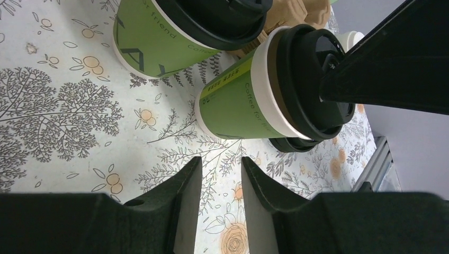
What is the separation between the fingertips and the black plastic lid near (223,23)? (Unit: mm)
roughly 80 mm
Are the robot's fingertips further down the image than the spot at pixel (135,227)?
no
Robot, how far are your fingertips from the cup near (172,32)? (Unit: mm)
roughly 82 mm
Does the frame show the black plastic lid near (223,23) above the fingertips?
yes
